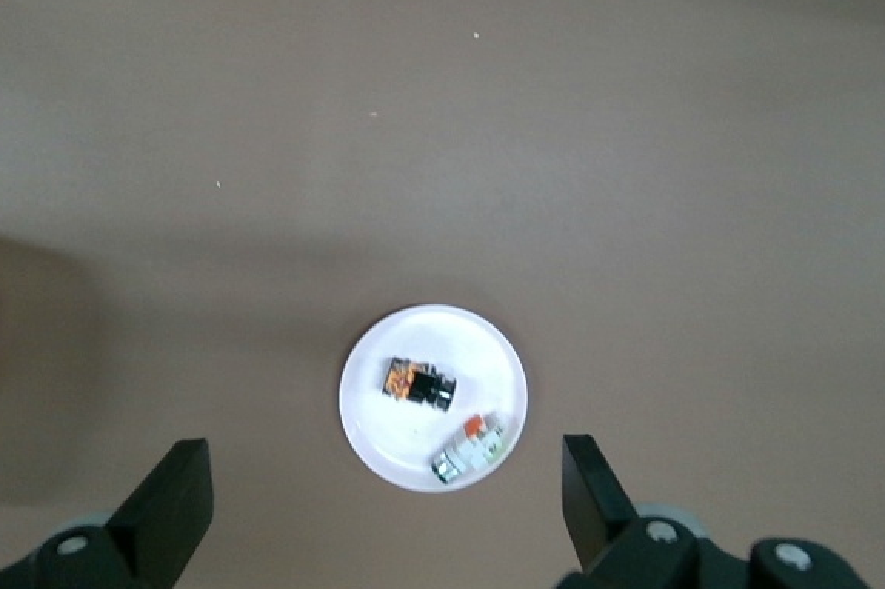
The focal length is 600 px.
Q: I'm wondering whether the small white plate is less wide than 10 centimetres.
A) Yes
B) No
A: B
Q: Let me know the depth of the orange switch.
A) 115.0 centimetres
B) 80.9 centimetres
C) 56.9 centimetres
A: C
